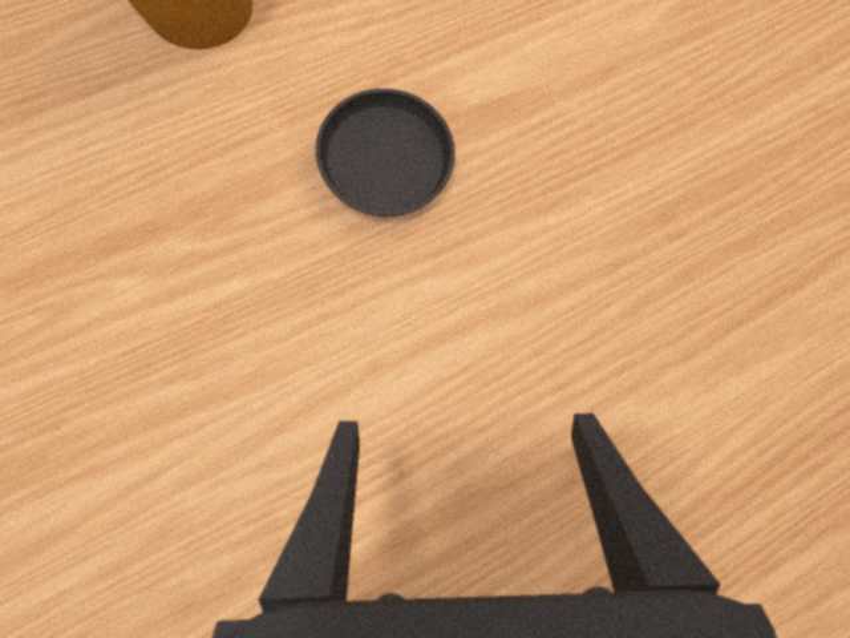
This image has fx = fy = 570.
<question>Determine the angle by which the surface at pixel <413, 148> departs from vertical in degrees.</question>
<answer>90°.</answer>
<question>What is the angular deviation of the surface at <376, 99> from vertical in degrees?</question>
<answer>22°.</answer>
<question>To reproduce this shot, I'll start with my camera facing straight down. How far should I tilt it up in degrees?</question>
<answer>14°.</answer>
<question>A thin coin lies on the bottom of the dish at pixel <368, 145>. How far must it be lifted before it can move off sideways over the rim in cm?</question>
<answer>0.7cm.</answer>
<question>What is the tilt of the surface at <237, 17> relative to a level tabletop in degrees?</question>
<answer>79°.</answer>
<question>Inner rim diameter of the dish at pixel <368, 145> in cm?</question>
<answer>5.7cm.</answer>
